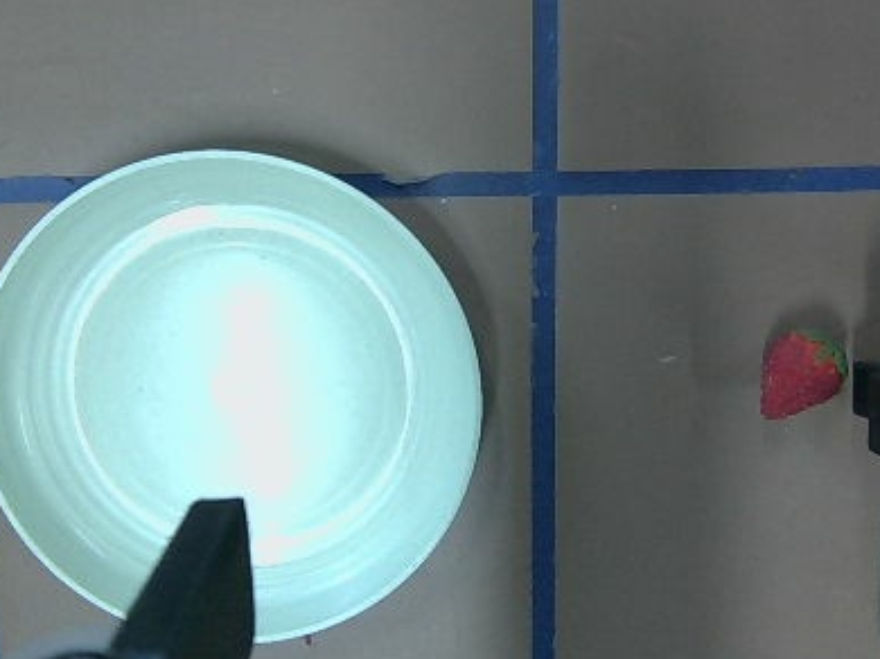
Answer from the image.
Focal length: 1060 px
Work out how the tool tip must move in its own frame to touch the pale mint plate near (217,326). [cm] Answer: 12.7 centimeters left, 4.1 centimeters down, 26.0 centimeters forward
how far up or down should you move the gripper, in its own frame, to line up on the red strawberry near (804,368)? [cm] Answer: 5.7 centimeters down
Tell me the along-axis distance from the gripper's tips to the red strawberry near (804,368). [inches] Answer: Approximately 10.2 inches
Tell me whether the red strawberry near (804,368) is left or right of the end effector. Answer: Right
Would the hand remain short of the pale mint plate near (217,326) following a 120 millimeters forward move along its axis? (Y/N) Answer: Y
